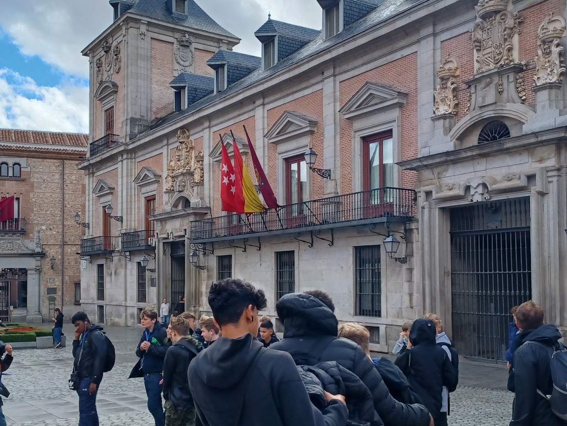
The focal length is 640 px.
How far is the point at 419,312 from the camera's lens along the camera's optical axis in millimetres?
16433

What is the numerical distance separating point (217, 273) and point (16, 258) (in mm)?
19150

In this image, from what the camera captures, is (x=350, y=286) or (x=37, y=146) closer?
(x=350, y=286)

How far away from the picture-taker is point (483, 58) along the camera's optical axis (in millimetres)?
15738

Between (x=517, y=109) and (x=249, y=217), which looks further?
(x=249, y=217)

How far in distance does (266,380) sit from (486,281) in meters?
14.2

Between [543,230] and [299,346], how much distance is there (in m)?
12.0

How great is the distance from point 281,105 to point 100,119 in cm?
1675

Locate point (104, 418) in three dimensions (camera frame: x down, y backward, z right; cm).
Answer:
(307, -933, -268)

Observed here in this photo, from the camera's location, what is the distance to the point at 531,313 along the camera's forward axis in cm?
475

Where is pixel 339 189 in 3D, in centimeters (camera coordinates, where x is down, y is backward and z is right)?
(-72, -2005, 175)

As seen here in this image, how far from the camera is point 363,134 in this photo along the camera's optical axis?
1935 cm

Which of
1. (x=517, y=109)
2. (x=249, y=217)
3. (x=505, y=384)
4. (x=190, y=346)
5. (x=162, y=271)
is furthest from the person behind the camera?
(x=162, y=271)

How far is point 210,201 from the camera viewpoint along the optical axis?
26050mm

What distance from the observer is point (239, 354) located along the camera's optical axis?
97.8 inches

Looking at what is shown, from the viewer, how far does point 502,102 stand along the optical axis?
15.2m

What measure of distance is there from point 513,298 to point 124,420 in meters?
9.67

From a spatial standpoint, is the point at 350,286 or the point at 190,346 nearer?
the point at 190,346

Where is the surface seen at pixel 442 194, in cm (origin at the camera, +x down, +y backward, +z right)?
(-44, -1614, 395)

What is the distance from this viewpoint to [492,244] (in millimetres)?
15690

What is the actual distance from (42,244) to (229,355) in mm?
39827

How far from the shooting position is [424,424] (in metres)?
3.23

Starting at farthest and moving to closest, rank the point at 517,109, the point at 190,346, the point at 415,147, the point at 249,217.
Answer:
1. the point at 249,217
2. the point at 415,147
3. the point at 517,109
4. the point at 190,346
